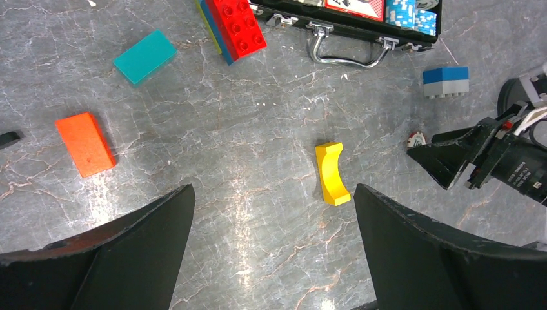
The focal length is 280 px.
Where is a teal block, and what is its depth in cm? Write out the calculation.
Position in the image: (143, 59)
Opposite edges: (124, 74), (167, 40)
Apparent size = √((167 − 124)² + (74 − 40)²) = 55 px
Physical size ≈ 4.9 cm
Depth = focal length × physical size ÷ apparent size = 280 × 4.9 ÷ 55 = 24.9 cm
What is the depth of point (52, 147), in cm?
24.2
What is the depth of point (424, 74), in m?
0.43
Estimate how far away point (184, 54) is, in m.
0.28
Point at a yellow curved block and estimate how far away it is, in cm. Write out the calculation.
Position in the image: (337, 196)
Opposite edges: (328, 143), (337, 205)
Apparent size = √((337 − 328)² + (205 − 143)²) = 63 px
Physical size ≈ 7.8 cm
Depth = focal length × physical size ÷ apparent size = 280 × 7.8 ÷ 63 = 34.7 cm
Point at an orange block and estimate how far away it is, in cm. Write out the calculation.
Position in the image: (79, 128)
Opposite edges: (72, 116), (99, 172)
Apparent size = √((99 − 72)² + (172 − 116)²) = 62 px
Physical size ≈ 5.0 cm
Depth = focal length × physical size ÷ apparent size = 280 × 5.0 ÷ 62 = 22.6 cm
